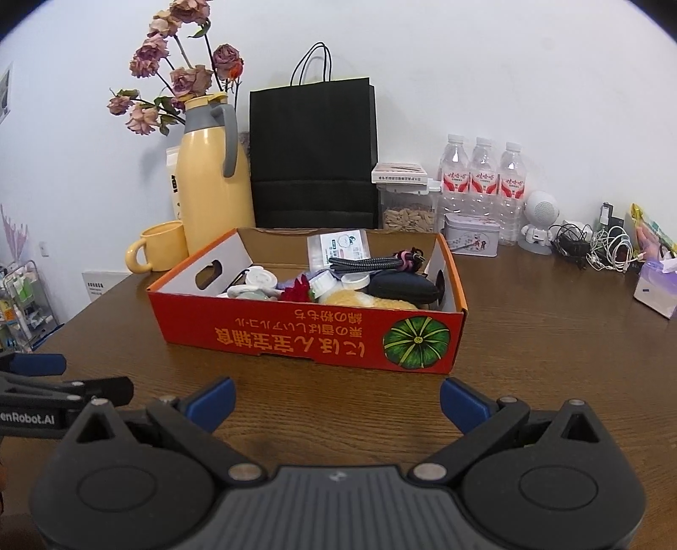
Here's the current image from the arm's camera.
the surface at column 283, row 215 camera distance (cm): 61.8
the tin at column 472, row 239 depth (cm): 53.6
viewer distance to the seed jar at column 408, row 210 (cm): 54.8
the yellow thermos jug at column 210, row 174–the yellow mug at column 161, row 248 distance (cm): 17.1
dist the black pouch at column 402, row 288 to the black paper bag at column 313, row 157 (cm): 37.8
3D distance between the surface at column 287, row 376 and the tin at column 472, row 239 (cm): 42.8
